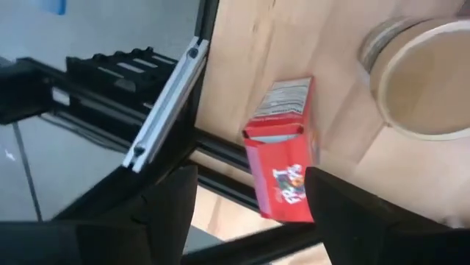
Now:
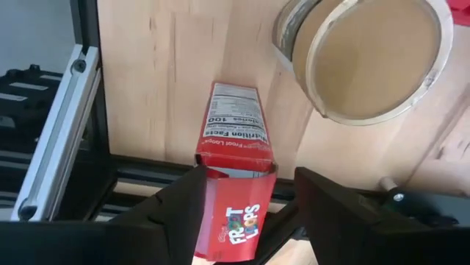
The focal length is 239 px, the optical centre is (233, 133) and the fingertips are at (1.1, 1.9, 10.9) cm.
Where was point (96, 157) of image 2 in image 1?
[184, 128]
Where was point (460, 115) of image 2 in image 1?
out of view
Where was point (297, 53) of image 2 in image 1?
[376, 69]
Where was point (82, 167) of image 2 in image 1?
[174, 133]
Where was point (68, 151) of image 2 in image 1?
[171, 116]
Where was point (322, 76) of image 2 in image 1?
[393, 91]
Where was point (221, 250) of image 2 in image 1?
[282, 210]
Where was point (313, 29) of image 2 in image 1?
[394, 50]
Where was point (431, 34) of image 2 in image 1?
out of view
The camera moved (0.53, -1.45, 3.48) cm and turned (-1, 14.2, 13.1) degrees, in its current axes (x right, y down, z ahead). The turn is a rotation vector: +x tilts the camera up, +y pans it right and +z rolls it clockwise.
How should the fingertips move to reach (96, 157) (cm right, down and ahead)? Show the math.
In image 1: (184, 128)
Lens distortion: small
Corrected for the turn = (184, 128) rotated by (1, -14.2, -13.1) degrees = (118, 143)
Shift in x = 118 - 96 = 22 px
Pixels from centre = 118 - 233 = -115 px
Depth = (focal length * move right - pixels from centre * move ahead) / shift = (239 * 0.53 - (-115) * 3.48) / 22 = (126.67 - (-400.2)) / 22 = 526.87 / 22 = 23.9 cm
Right of the camera = (x - centre x) * depth / focal length = (96 - 233) * 23.9 / 239 = -13.7 cm
Down from the camera = (y - centre y) * depth / focal length = (157 - 133) * 23.9 / 239 = 2.4 cm
From the fingertips = (right, down, depth) - fingertips = (-13.7, 2.4, 23.9) - (1.1, 1.9, 10.9) = (-14.8, 0.5, 13.0) cm
Between the fingers? no
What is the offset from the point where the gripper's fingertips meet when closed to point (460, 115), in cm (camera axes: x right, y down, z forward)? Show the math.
In image 1: out of view, so can't triangulate
Depth: about 22.9 cm
Right of the camera: about 22.0 cm
Down from the camera: about -1.7 cm
From the fingertips = (right, down, depth) - fingertips = (22.0, -1.7, 22.9) - (1.1, 1.9, 10.9) = (20.9, -3.6, 12.0) cm
Between the fingers? no
